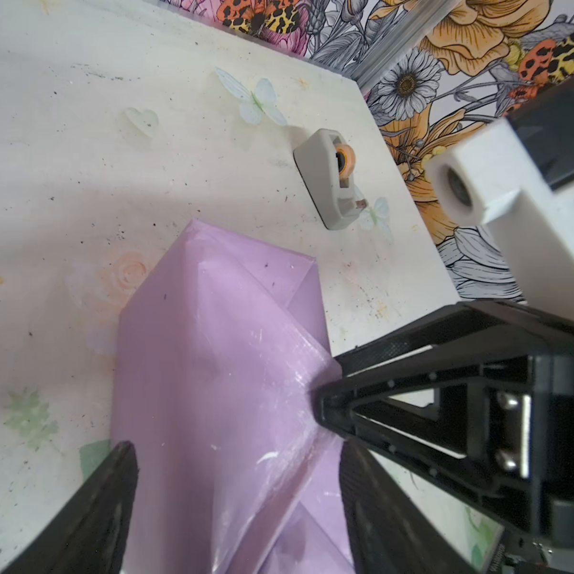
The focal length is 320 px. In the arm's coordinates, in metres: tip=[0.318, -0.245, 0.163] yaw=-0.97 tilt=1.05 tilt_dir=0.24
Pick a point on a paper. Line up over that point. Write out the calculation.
Paper: at (215, 372)
Spot straight below the gripper: (206, 462)
Offset right in the picture ≈ 0.002 m
Offset up in the picture ≈ 0.028 m
Picture right, in the arm's axes = (cos(yaw), sin(yaw)) = (cos(-0.97), sin(-0.97)) = (0.565, -0.825)
Picture up, in the arm's axes = (-sin(yaw), cos(yaw)) = (0.825, 0.565)
Move = offset right × picture right + offset up × picture up = 0.002 × (0.565, -0.825) + 0.028 × (0.825, 0.565) = (0.024, 0.014) m
Target = tip + move = (0.318, -0.245) + (0.024, 0.014) = (0.342, -0.231) m
Distance to move = √(0.024² + 0.014²) = 0.028 m
Lined up already (within 0.02 m)? 0.028 ≥ 0.02, so no
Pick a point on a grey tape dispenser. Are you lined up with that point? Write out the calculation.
Grey tape dispenser: at (326, 176)
Spot straight below the gripper: (206, 462)
Offset right in the picture ≈ 0.206 m
Offset up in the picture ≈ 0.300 m
Picture right, in the arm's axes = (cos(yaw), sin(yaw)) = (cos(-0.97), sin(-0.97)) = (0.565, -0.825)
Picture up, in the arm's axes = (-sin(yaw), cos(yaw)) = (0.825, 0.565)
Move = offset right × picture right + offset up × picture up = 0.206 × (0.565, -0.825) + 0.300 × (0.825, 0.565) = (0.364, 0.000) m
Target = tip + move = (0.318, -0.245) + (0.364, 0.000) = (0.682, -0.245) m
Distance to move = √(0.364² + 0.000²) = 0.364 m
Lined up (within 0.02 m)? 0.364 ≥ 0.02, so no
